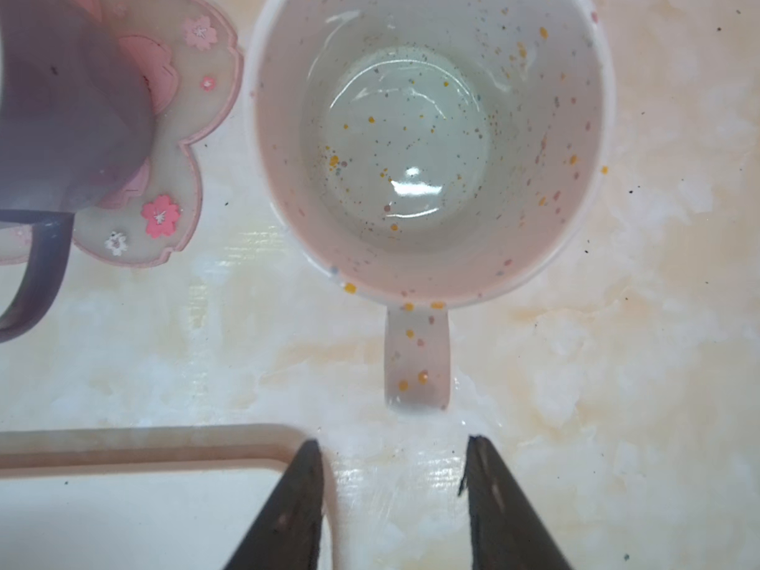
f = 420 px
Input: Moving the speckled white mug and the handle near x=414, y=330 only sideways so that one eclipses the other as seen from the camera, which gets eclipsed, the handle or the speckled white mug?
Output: The speckled white mug
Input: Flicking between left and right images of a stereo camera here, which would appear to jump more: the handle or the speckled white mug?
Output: The handle
